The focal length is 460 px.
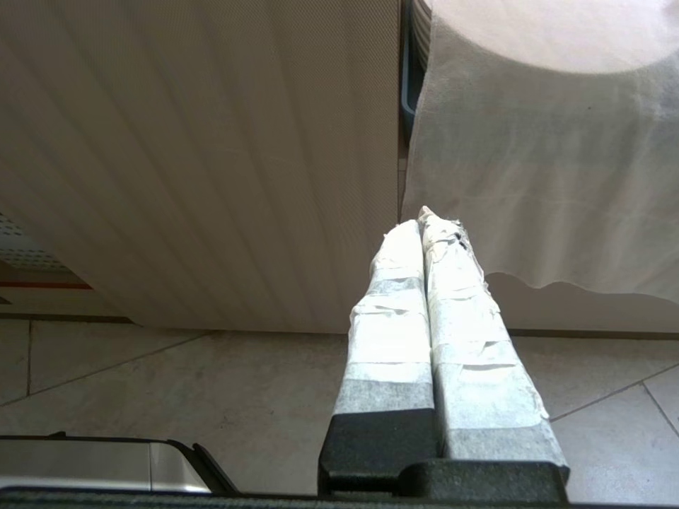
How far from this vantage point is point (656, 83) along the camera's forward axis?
331mm

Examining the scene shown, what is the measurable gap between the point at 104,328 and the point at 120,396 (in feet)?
0.44

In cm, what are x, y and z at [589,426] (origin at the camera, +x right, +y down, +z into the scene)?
(37.1, 25.6, 64.1)

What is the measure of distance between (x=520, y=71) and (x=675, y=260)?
312 mm

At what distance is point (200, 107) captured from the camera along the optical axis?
344 mm

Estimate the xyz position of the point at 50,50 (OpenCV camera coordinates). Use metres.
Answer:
(-0.187, -0.133, 0.316)

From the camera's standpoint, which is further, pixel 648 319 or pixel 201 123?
pixel 648 319

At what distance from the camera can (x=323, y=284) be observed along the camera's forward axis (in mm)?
576

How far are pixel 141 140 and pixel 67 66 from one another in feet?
0.23

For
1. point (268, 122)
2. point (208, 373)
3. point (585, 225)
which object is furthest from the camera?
point (208, 373)

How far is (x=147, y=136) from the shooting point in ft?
1.24

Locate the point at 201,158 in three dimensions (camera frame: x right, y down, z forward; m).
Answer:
(-0.114, -0.080, 0.394)

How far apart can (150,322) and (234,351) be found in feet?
0.45

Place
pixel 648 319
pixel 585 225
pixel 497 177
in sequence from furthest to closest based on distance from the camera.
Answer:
pixel 648 319
pixel 585 225
pixel 497 177

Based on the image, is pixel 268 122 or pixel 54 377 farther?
pixel 54 377

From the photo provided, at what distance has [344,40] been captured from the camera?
0.28m

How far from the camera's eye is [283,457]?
2.215 ft

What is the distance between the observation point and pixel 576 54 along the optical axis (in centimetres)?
32.5

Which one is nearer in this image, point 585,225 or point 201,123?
point 201,123

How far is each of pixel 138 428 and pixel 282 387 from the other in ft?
0.73

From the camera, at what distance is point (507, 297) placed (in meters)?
0.60

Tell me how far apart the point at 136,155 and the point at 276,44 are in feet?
0.57

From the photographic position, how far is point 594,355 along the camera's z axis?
69.4 centimetres
